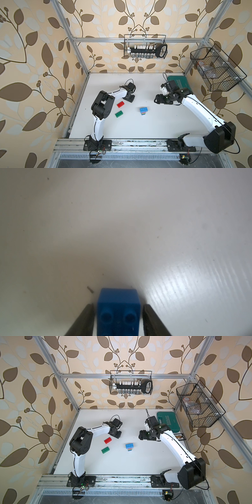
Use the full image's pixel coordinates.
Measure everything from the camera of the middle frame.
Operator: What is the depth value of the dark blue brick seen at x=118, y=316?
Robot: About 76 millimetres.
